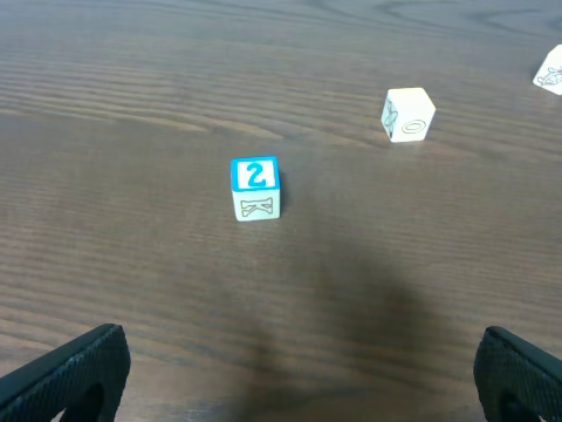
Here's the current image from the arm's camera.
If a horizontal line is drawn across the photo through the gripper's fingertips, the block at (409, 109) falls above it.
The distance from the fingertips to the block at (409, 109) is 24.0 centimetres.
